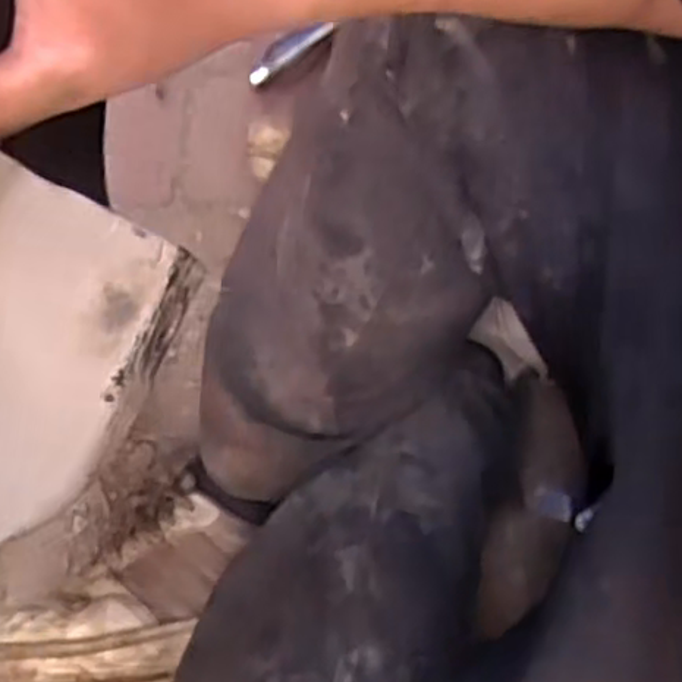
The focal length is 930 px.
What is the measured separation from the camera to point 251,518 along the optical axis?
2.041 ft

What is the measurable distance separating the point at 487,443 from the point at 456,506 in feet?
0.167

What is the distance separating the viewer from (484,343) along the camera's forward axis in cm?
64.1

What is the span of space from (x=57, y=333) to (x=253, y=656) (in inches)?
11.21

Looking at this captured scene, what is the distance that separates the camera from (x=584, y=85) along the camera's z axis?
17.31 inches

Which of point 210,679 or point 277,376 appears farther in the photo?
point 277,376

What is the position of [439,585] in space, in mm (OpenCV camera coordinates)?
(54, 131, 538)

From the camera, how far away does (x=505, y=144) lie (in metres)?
0.463

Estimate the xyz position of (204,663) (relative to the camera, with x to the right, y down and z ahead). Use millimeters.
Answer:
(-73, 169, 529)

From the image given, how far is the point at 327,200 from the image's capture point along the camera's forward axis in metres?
0.524

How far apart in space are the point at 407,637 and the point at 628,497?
139 millimetres

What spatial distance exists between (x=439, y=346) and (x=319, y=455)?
10.2 centimetres

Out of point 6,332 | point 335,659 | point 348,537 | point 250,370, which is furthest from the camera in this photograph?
point 250,370

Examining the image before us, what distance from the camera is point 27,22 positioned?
0.255 meters

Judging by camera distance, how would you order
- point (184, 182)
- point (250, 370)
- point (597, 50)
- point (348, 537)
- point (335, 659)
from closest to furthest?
point (597, 50)
point (335, 659)
point (348, 537)
point (250, 370)
point (184, 182)

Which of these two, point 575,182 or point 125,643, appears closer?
point 575,182

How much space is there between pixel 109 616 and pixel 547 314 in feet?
1.082

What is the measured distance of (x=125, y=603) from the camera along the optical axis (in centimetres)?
61.5

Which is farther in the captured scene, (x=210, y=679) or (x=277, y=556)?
(x=277, y=556)

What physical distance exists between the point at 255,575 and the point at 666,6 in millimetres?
387

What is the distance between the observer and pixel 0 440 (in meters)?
0.275

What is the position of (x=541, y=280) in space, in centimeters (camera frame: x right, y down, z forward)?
(11.1, -3.5, 51.7)

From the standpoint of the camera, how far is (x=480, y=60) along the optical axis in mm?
447
